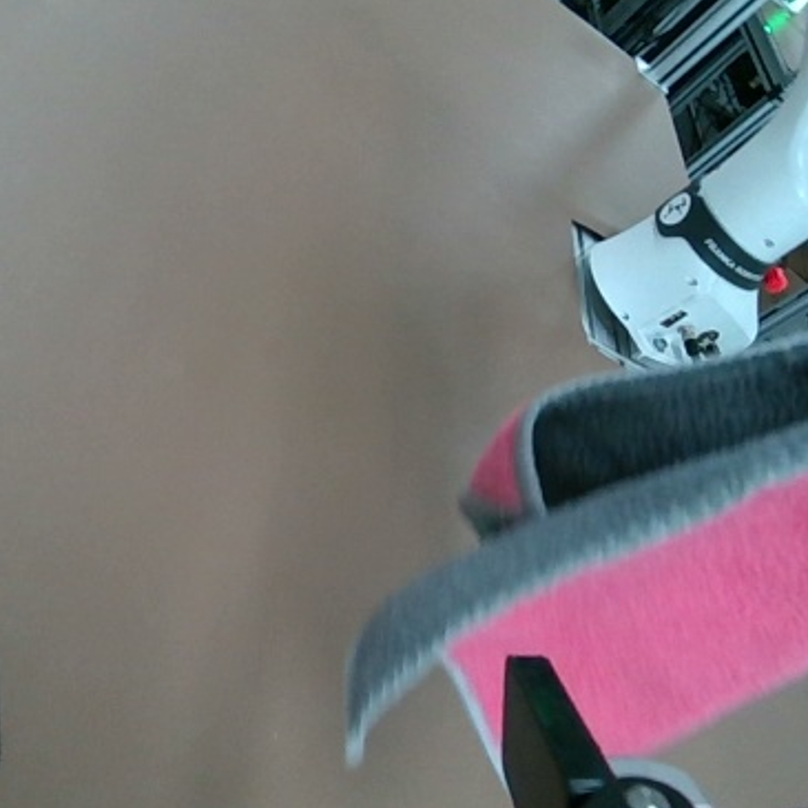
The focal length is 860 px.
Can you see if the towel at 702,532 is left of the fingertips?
No.
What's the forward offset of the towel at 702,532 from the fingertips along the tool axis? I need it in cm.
5.7 centimetres.
